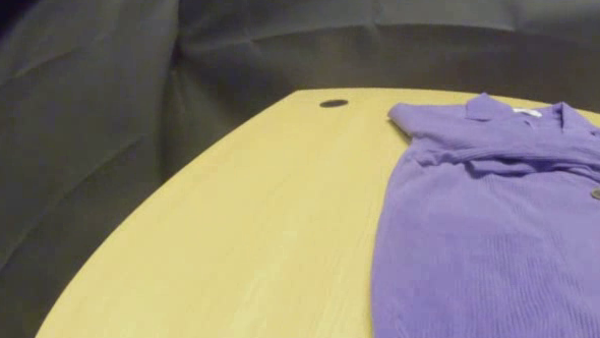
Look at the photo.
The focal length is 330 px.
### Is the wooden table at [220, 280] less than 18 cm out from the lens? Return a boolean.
False

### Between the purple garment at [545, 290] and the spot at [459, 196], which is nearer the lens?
Should be the purple garment at [545, 290].

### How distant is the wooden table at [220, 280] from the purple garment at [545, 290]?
My estimate is 24.7 cm.

